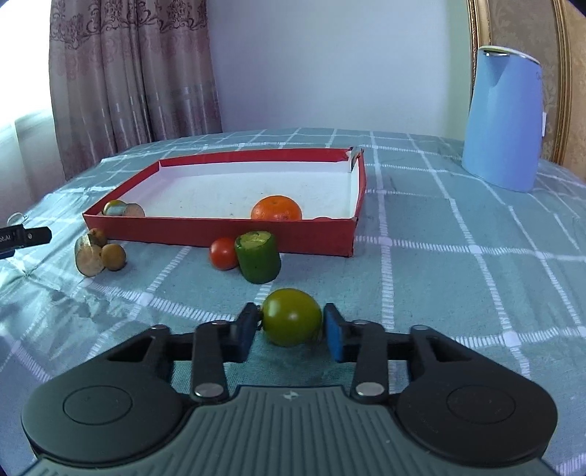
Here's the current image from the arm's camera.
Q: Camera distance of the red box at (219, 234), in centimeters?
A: 22.8 cm.
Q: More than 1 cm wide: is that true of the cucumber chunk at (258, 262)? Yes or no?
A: Yes.
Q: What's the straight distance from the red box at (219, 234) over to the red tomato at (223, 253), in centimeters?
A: 2.4 cm.
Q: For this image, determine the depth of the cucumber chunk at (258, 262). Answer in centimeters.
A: 19.6 cm.
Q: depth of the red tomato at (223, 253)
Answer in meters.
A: 0.211 m.
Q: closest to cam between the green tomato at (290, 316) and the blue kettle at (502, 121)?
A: The green tomato.
